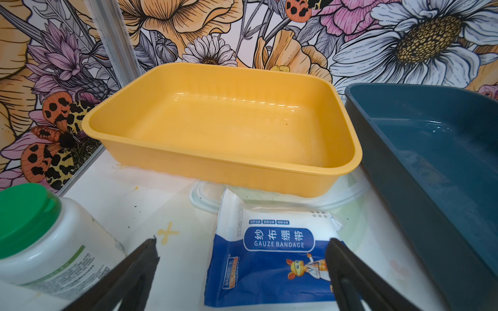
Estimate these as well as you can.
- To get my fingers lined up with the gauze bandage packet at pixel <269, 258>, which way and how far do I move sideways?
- right by 0.023 m
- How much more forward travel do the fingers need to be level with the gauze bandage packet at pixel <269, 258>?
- 0.033 m
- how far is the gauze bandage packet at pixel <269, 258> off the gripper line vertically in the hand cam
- down by 0.058 m
